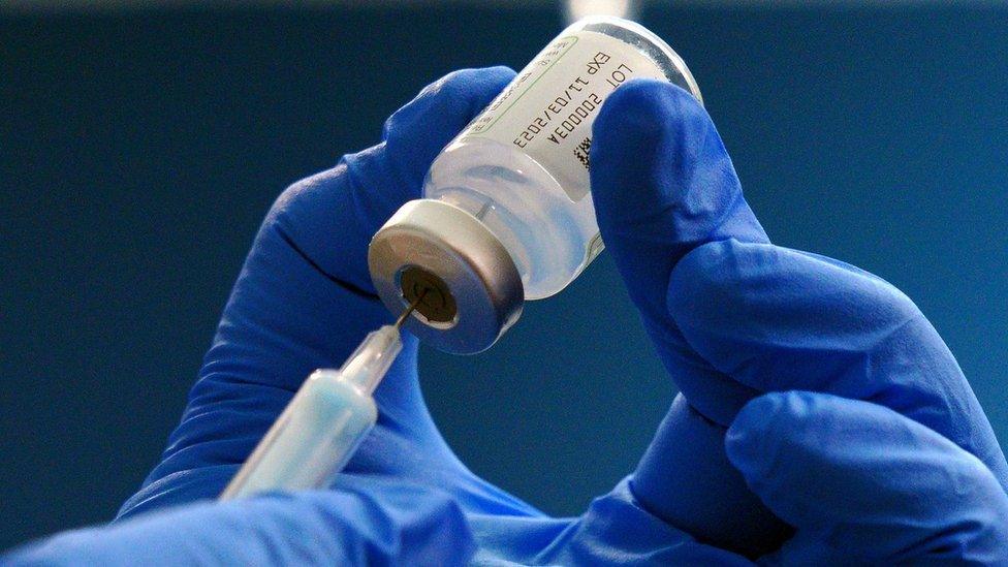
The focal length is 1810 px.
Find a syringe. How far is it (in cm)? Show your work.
Position in the image: (321, 422)
Edge pixels: (228, 499), (420, 298)
Size in the image = √((420 - 228)² + (499 - 298)²) = 278 px
Real size ≈ 3.1 cm
Depth = focal length · real size / size in the image = 1810 · 3.1 / 278 = 20.2 cm
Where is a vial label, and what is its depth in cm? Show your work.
Position in the image: (562, 103)
Edge pixels: (521, 149), (620, 41)
Size in the image = √((620 - 521)² + (149 - 41)²) = 147 px
Real size ≈ 1.9 cm
Depth = focal length · real size / size in the image = 1810 · 1.9 / 147 = 23.4 cm
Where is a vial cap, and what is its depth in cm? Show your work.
Position in the image: (446, 276)
Edge pixels: (388, 220), (502, 334)
Size in the image = √((502 - 388)² + (334 - 220)²) = 161 px
Real size ≈ 2.0 cm
Depth = focal length · real size / size in the image = 1810 · 2.0 / 161 = 22.5 cm
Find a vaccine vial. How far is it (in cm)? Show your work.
Position in the image: (514, 190)
Edge pixels: (415, 333), (635, 23)
Size in the image = √((635 - 415)² + (333 - 23)²) = 380 px
Real size ≈ 4.9 cm
Depth = focal length · real size / size in the image = 1810 · 4.9 / 380 = 23.3 cm
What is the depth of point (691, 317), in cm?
22.6
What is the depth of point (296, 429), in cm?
19.8
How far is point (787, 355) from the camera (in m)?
0.229
